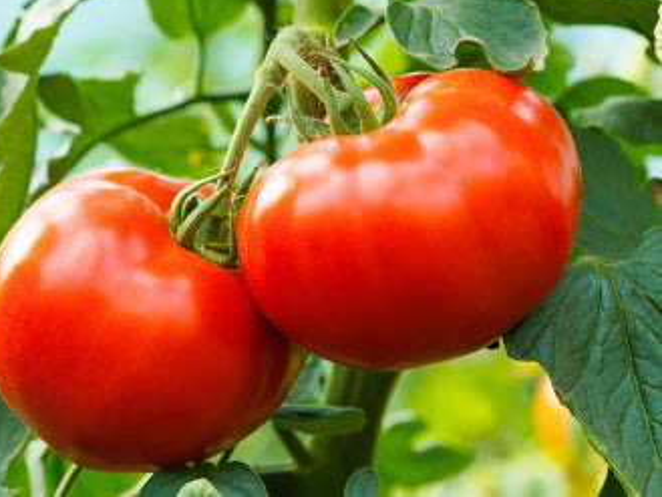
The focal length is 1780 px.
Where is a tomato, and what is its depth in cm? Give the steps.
Pixel: (417, 226)
Opposite edges: (260, 306), (574, 149)
Size in pixels = sqrt((574 - 260)^2 + (306 - 149)^2) = 351 px
Physical size ≈ 8.1 cm
Distance = focal length * physical size / size in pixels = 1780 * 8.1 / 351 = 41.1 cm
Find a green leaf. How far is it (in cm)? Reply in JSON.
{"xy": [7, 135], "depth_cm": 48.3}
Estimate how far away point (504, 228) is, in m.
0.406
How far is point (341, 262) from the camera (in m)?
0.411
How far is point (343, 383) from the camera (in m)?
0.541
